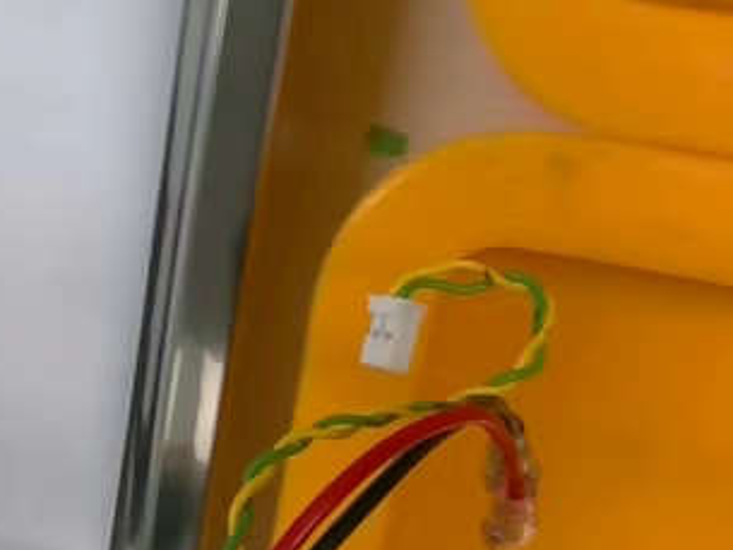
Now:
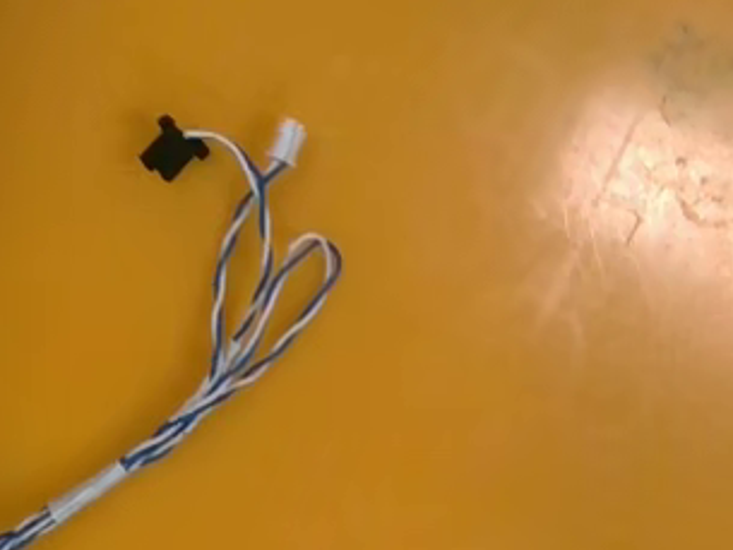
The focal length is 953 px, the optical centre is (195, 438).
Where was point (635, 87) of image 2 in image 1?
out of view
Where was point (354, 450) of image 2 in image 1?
out of view
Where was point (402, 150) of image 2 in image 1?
out of view
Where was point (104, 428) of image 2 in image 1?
out of view
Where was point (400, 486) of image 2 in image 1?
out of view
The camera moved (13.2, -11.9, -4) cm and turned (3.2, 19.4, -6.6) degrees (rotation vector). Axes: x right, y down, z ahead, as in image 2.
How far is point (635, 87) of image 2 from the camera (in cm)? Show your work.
Match in image 1: out of view, so can't triangulate
Estimated depth ≈ 19.0 cm
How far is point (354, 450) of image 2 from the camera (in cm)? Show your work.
Match in image 1: out of view, so can't triangulate
Estimated depth ≈ 21.4 cm
